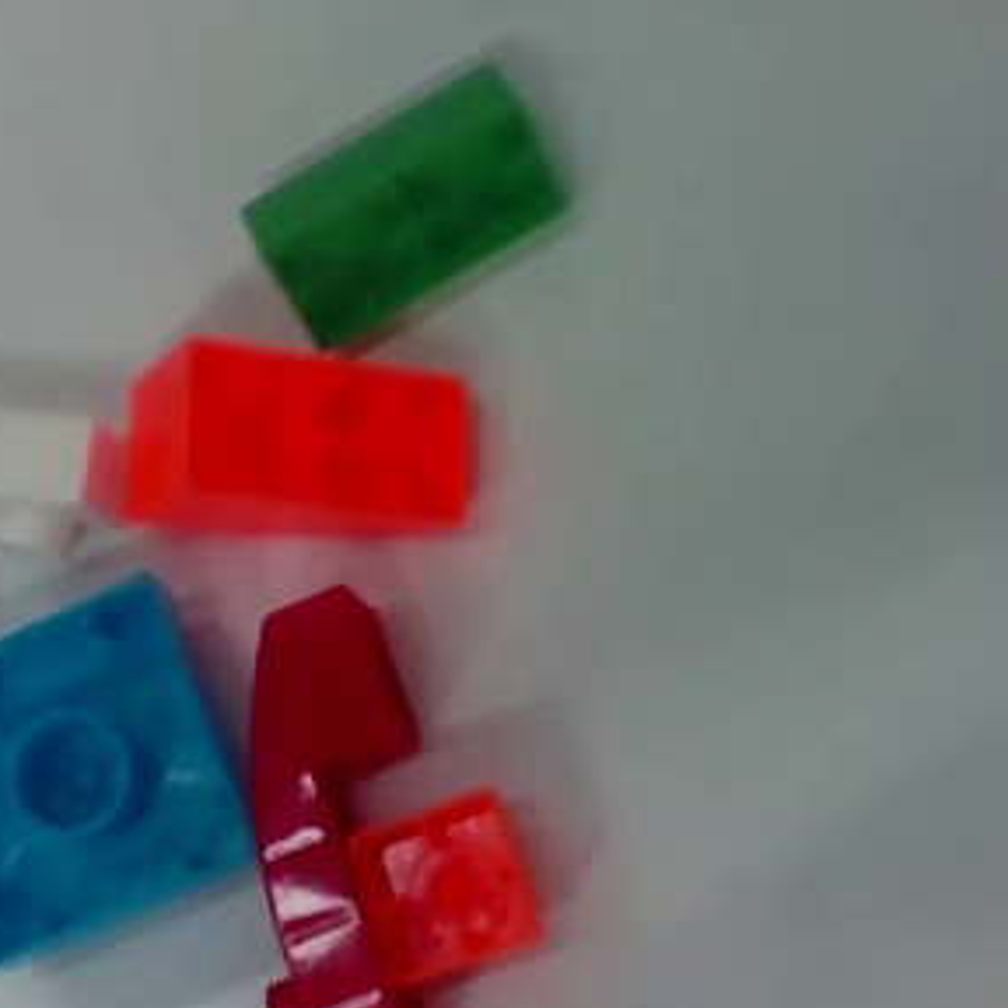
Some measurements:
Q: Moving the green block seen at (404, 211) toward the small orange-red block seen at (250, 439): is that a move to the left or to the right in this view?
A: left
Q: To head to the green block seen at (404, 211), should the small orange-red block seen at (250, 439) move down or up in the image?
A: up
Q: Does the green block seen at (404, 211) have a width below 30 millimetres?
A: Yep
